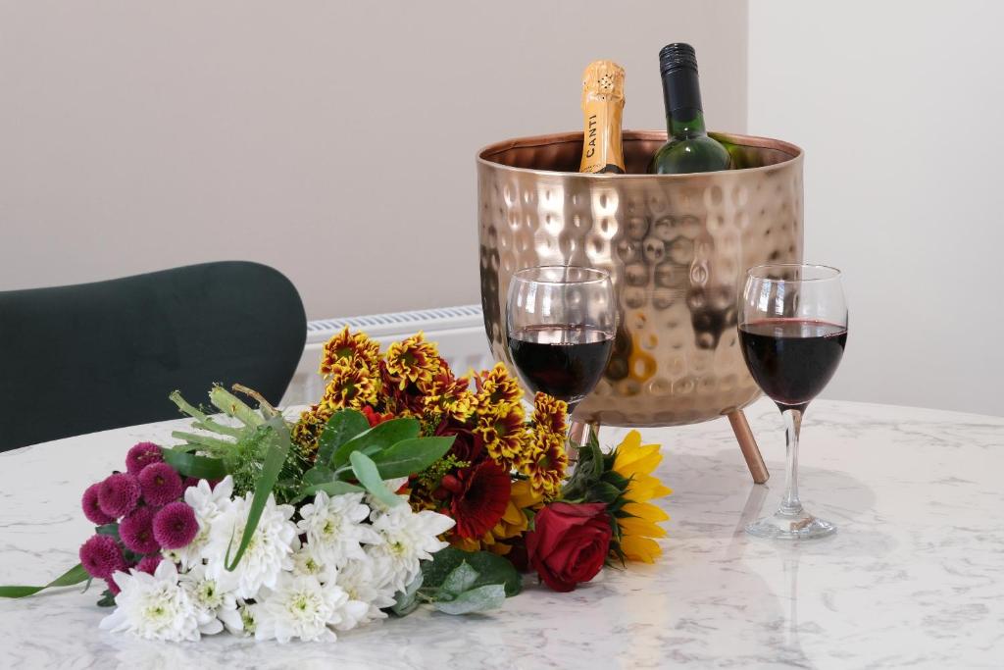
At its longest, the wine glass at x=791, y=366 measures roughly 0.2 m.
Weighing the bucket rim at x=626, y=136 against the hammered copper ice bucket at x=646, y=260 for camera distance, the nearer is the hammered copper ice bucket.
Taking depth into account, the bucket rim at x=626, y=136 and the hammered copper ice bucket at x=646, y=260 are 0.2 m apart.
